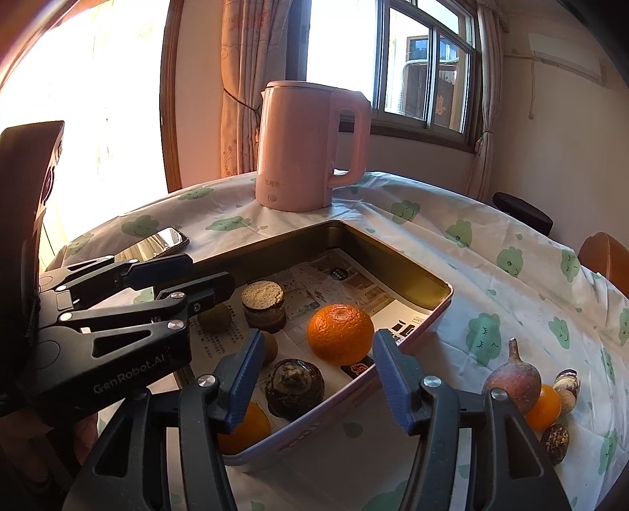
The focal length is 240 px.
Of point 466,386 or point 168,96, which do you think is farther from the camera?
point 168,96

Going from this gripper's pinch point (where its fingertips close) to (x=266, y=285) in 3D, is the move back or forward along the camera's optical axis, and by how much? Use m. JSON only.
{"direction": "forward", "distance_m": 0.058}

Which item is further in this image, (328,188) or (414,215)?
(328,188)

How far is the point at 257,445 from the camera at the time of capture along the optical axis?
80mm

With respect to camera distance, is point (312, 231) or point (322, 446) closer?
point (322, 446)

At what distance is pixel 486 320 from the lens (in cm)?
20.0

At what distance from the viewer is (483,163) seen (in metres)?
1.624

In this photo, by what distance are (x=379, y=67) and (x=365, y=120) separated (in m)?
1.234

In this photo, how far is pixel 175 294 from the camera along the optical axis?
106 millimetres

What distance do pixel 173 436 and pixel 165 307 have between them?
0.311 ft

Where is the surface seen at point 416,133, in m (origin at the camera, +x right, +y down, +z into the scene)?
(0.661, -0.911, 1.316)

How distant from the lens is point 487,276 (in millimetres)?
261

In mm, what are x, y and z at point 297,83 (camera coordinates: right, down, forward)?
(-28, -271, 272)

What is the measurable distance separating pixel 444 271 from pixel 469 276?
0.038 m

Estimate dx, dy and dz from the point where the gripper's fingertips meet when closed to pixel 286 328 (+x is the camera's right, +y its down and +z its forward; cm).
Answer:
(-2.6, 1.1, 6.2)

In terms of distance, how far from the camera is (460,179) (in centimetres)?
177.0

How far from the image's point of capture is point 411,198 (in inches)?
14.55

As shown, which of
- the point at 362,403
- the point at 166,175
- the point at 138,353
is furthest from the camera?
the point at 166,175

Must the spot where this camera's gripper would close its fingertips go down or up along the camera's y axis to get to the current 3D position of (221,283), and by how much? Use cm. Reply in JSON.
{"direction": "up", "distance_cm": 2.9}

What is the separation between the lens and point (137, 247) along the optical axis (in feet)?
0.883

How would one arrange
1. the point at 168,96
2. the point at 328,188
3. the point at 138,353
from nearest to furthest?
the point at 138,353 < the point at 328,188 < the point at 168,96

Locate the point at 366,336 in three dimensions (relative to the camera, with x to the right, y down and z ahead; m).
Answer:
(0.032, 0.043, 0.151)

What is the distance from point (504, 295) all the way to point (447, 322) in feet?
0.388

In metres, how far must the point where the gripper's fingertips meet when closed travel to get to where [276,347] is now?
0.045

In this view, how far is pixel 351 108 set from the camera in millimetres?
301

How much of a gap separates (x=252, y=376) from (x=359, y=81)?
1.519 meters

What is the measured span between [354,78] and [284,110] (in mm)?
1155
